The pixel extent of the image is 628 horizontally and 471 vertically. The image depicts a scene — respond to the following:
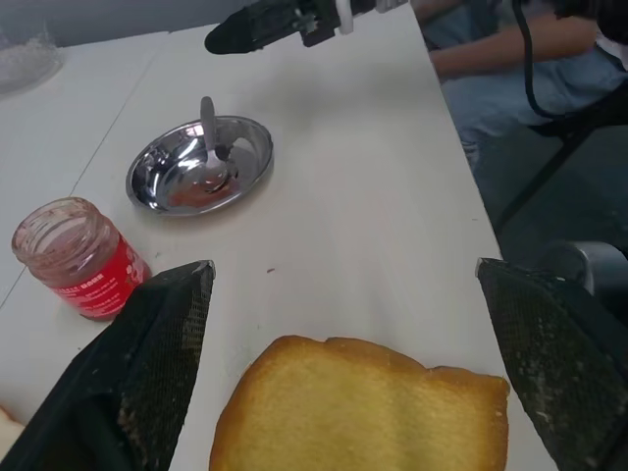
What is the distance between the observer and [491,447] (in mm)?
174

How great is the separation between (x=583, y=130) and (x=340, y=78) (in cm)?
77.4

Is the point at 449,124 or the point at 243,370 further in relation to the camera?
the point at 449,124

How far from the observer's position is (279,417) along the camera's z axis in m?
0.199

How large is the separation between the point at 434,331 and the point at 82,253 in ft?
0.713

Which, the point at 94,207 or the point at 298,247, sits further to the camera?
the point at 298,247

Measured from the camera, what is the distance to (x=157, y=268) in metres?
0.304

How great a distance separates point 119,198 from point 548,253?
1.416 feet

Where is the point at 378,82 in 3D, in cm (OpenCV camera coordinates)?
(7.0, -17.0, 42.1)

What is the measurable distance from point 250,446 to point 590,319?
0.575 feet

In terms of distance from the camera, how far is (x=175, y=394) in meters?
0.073

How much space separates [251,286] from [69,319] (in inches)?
5.54

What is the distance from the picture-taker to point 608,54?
77.5cm

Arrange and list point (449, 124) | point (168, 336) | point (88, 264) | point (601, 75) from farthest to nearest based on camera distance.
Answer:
point (601, 75)
point (449, 124)
point (88, 264)
point (168, 336)

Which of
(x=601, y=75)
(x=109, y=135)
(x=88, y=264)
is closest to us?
(x=88, y=264)

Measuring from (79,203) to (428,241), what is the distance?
23.6 cm

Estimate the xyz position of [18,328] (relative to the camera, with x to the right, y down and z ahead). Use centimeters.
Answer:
(-22.3, 6.8, 28.9)

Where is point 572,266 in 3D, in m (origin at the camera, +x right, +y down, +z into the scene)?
(0.248, 0.027, 0.367)

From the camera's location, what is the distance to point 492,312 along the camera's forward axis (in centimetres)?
9.4

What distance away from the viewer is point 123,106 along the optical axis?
49.2 centimetres

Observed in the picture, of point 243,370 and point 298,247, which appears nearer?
point 243,370

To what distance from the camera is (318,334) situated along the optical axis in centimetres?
24.5

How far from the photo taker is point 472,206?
11.45 inches
